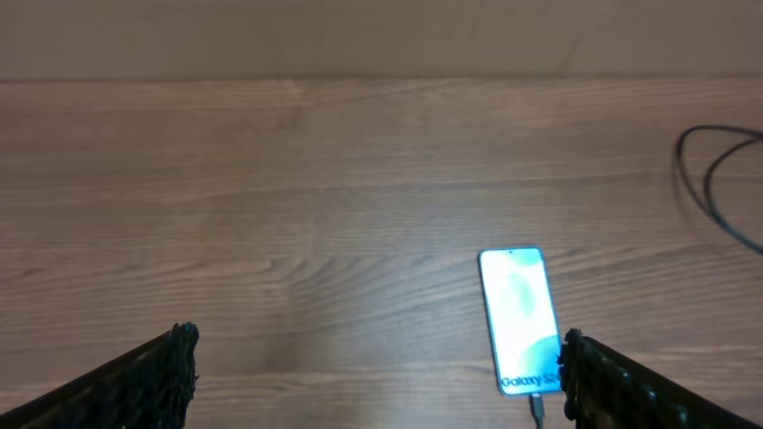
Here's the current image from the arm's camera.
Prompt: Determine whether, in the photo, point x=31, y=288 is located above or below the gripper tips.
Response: In the photo, point x=31, y=288 is above the gripper tips.

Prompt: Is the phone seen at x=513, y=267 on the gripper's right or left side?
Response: It's right for the phone seen at x=513, y=267.

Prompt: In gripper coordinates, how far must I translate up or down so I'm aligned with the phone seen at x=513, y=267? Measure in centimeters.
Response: Move 18.0 cm down.

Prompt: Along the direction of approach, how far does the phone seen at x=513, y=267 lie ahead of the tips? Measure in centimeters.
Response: The phone seen at x=513, y=267 is 30.7 cm ahead.

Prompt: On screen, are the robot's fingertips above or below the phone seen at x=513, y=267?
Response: In the frame, the robot's fingertips are below the phone seen at x=513, y=267.

